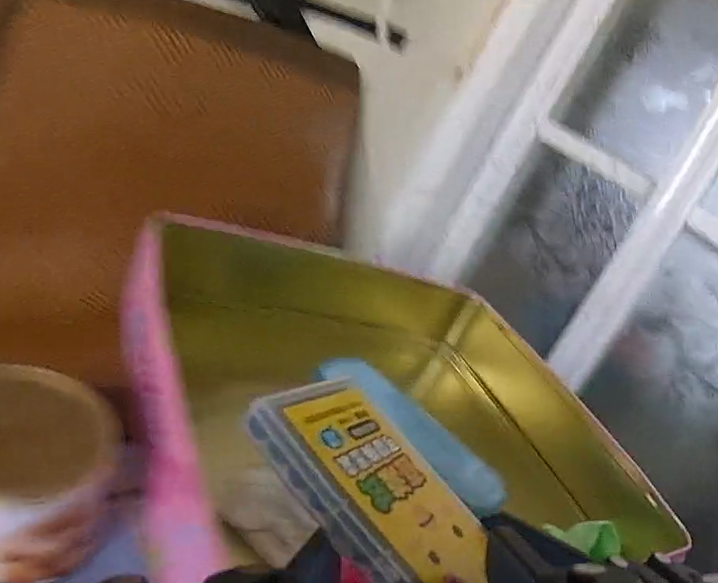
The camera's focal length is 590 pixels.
Quick sanity check: the point at (434, 257) more than 100 centimeters out from the camera? (yes/no) no
i need the depth for the point at (263, 284)
Report lengths in cm. Number only. 43.4
Which one is deeper in the image, the point at (510, 441) or the point at (385, 392)? point at (510, 441)
